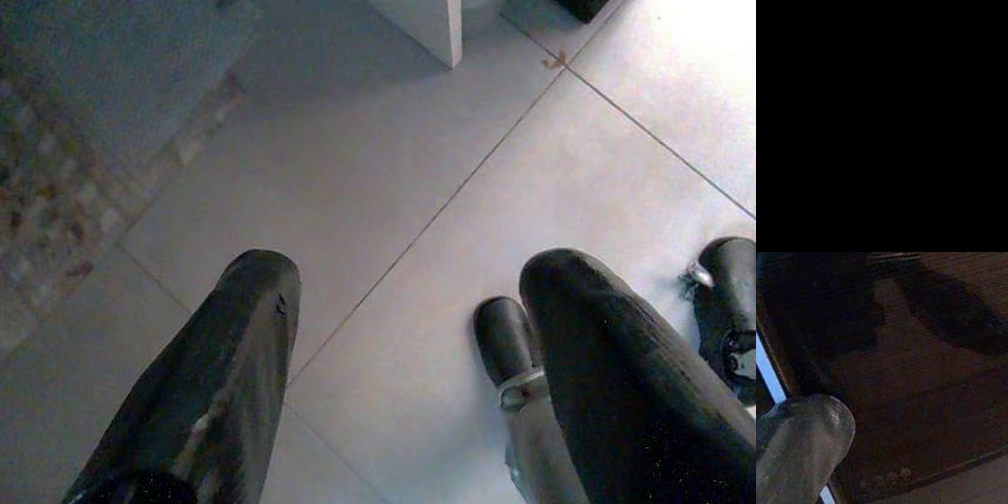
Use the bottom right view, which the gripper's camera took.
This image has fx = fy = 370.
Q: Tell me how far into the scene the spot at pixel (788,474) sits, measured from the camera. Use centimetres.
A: 6.8 centimetres.
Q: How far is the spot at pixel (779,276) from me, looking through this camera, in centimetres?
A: 9.5 centimetres.
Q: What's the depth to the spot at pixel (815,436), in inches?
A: 3.1 inches.
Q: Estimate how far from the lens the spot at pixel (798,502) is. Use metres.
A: 0.072 metres.
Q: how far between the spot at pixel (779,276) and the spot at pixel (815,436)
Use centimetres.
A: 4.2 centimetres.
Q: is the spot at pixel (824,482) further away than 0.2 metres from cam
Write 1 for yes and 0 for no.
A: 0
